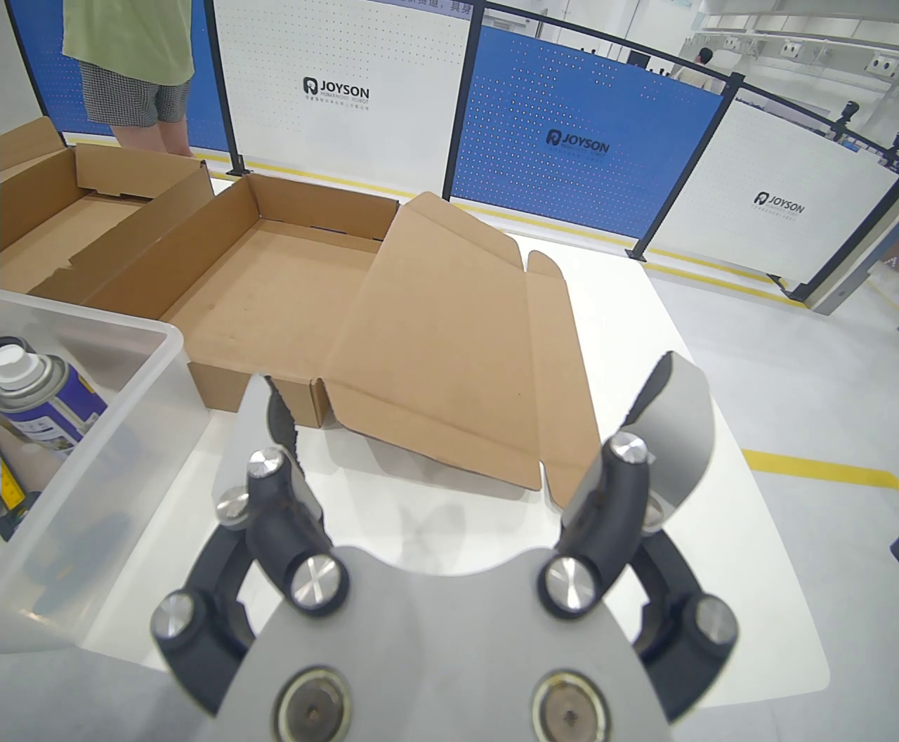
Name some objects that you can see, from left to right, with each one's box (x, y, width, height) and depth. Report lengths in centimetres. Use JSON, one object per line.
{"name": "open cardboard box", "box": [36, 174, 564, 331], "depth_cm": 32.7}
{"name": "white partition panel", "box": [215, 0, 253, 194], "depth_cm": 195.6}
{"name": "blue partition panel", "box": [452, 27, 269, 211], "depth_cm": 201.5}
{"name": "white partition panel", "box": [650, 101, 247, 181], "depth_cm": 208.5}

